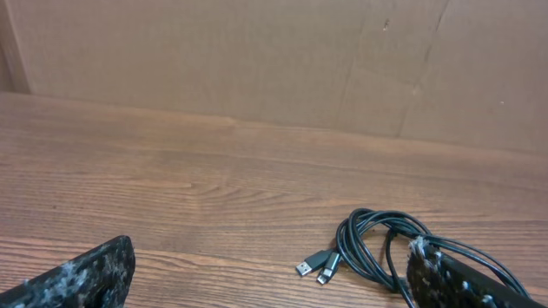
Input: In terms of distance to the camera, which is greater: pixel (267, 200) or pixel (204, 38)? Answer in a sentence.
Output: Comparing pixel (267, 200) with pixel (204, 38), the object at greater depth is pixel (204, 38).
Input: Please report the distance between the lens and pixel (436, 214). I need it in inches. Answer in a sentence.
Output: From the lens, pixel (436, 214) is about 16 in away.
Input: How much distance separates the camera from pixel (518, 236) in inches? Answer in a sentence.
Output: Looking through the camera, pixel (518, 236) is about 15 in away.
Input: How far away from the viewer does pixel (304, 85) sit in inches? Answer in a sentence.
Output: The camera sees pixel (304, 85) at a depth of 23 in.
